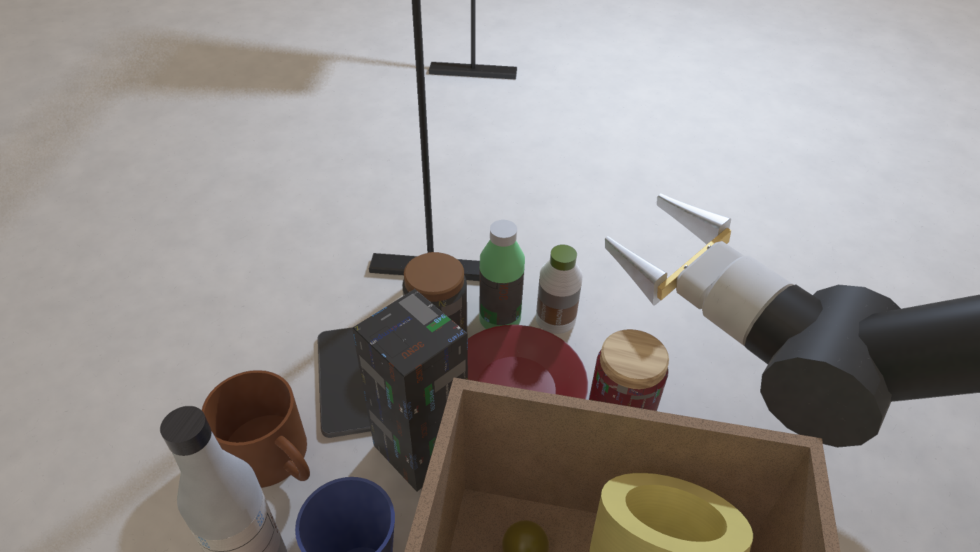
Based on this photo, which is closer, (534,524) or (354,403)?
(534,524)

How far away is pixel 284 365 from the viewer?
818mm

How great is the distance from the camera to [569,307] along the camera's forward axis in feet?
2.719

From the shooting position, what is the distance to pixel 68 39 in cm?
136.7

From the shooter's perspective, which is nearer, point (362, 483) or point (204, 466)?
point (204, 466)

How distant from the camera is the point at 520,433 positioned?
620 millimetres

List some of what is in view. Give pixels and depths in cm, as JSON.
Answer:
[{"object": "jar", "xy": [631, 370], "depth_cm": 67.1}, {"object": "bottle", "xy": [218, 490], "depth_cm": 52.6}]

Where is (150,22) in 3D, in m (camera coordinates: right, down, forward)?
(-0.684, -0.509, 1.423)

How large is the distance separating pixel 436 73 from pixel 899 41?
0.933 meters

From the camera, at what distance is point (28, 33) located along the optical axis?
1383 mm

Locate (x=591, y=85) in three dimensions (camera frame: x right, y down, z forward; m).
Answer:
(0.183, -0.343, 1.276)

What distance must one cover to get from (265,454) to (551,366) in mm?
324

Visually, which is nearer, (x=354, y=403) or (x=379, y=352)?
(x=379, y=352)

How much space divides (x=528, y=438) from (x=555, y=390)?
17.5 cm

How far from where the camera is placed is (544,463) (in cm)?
64.7

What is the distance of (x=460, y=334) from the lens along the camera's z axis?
1.990ft

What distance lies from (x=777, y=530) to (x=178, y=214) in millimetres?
853

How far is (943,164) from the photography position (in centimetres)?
112.2
